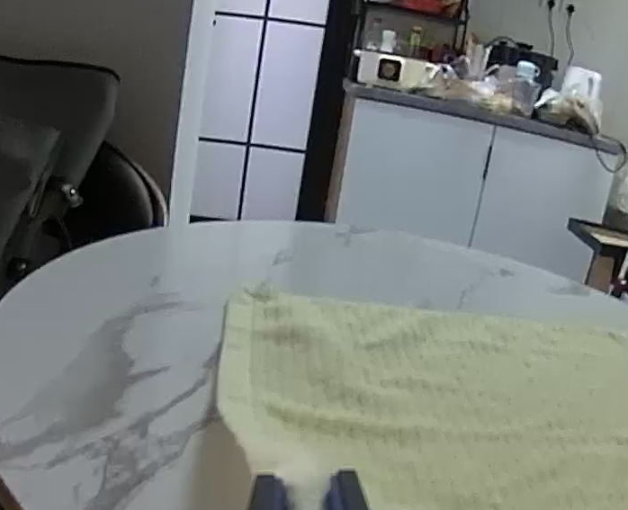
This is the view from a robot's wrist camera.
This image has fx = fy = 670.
Tell me the distance from the viewpoint to the round marble table at pixel x=92, y=364.
a: 8.9 cm
b: 33.5 cm
c: 4.6 cm
d: 17.3 cm

b: 33.5 cm

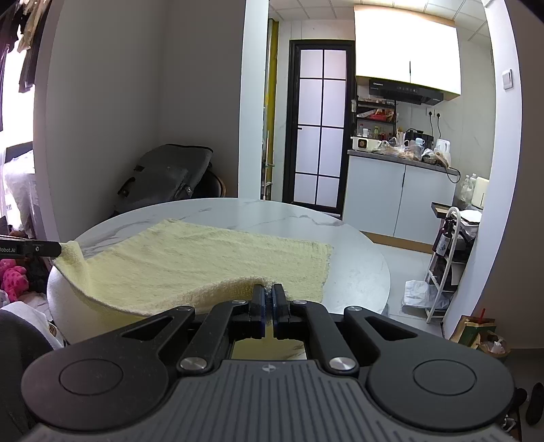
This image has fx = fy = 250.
Tell me the distance from the viewpoint to the bottle at pixel x=445, y=245.
a: 66.0 cm
b: 107.5 cm

b: 107.5 cm

